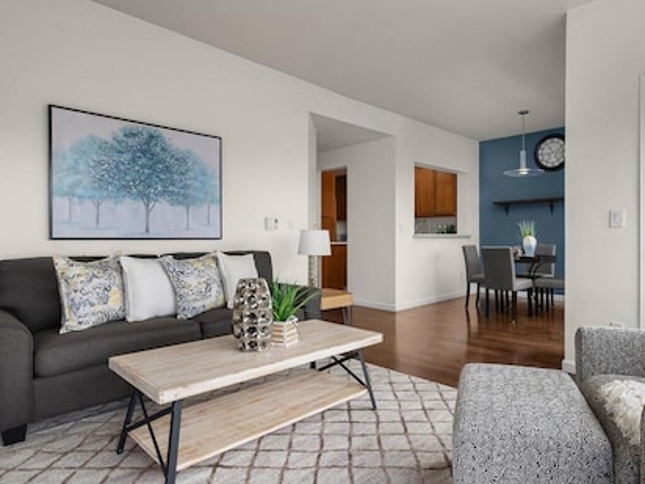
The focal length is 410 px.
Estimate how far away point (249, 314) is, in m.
1.975
